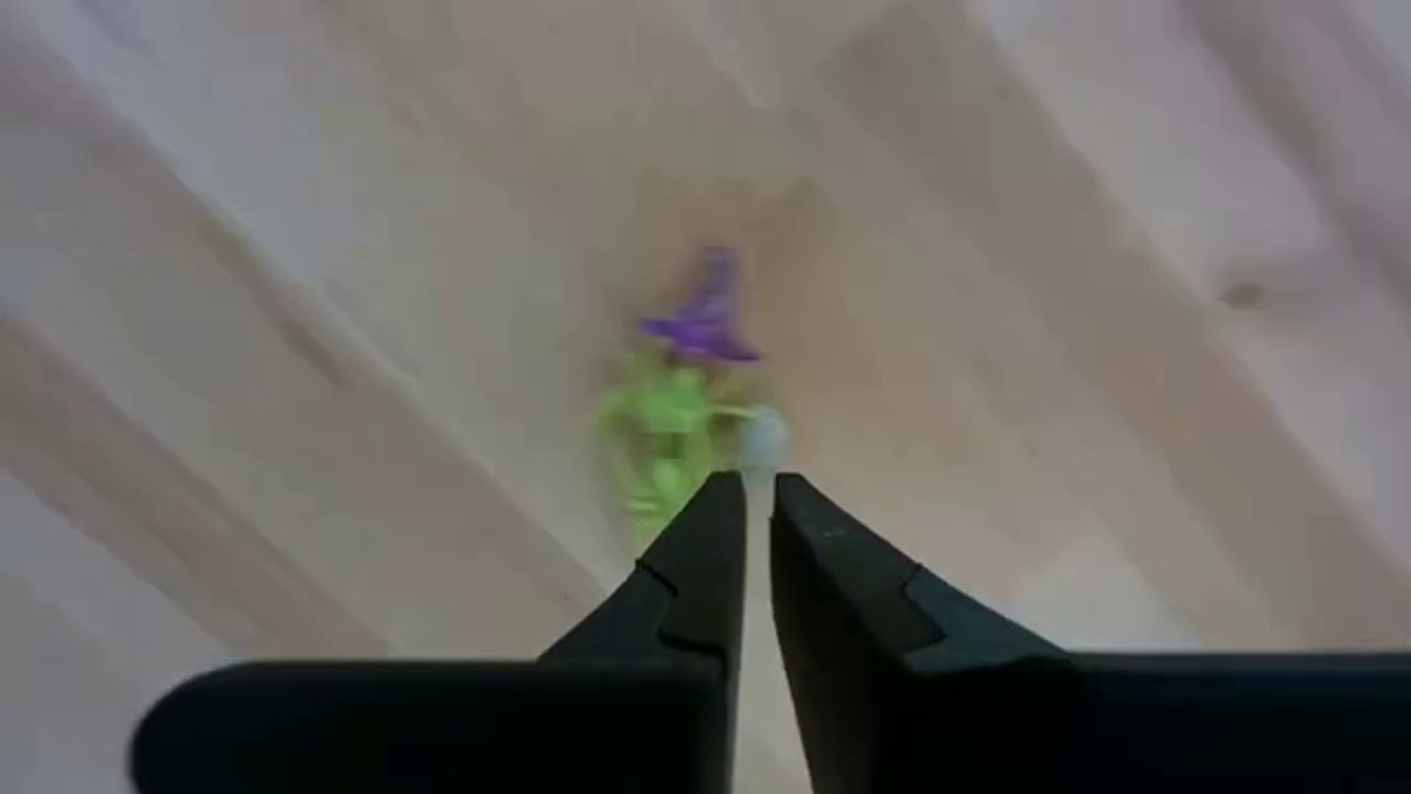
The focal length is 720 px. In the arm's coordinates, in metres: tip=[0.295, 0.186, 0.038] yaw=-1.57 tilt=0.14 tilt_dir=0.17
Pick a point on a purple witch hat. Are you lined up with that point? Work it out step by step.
Purple witch hat: pixel (697, 329)
Where the gripper would land: (759, 438)
Gap right in the image ≈ -0.013 m
Gap up in the image ≈ 0.023 m
Image right, in the arm's axes = (cos(yaw), sin(yaw)) = (cos(-1.57), sin(-1.57)) = (0.001, -1.000)
Image up, in the arm's axes = (-sin(yaw), cos(yaw)) = (1.000, 0.001)
Move = gap right · image right + gap up · image up = -0.013 · (0.001, -1.000) + 0.023 · (1.000, 0.001) = (0.023, 0.013) m
Goal = tip + move = (0.295, 0.186) + (0.023, 0.013) = (0.318, 0.199) m
Distance to move = √(0.023² + 0.013²) = 0.026 m
Lined up (within 0.02 m)? 0.026 ≥ 0.02, so no
